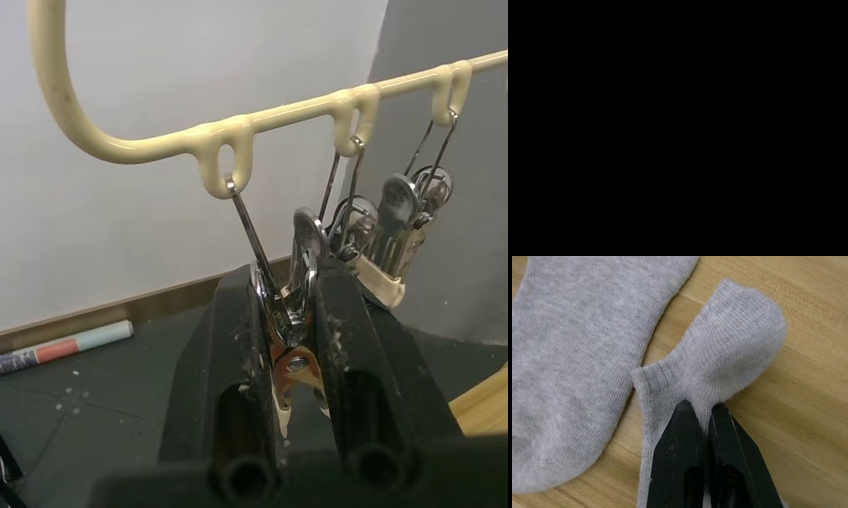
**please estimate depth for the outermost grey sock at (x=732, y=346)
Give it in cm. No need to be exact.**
7

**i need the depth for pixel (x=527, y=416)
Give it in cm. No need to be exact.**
10

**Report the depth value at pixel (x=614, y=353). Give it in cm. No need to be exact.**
10

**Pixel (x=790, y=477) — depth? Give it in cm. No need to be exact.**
11

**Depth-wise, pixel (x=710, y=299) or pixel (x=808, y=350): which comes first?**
pixel (x=710, y=299)

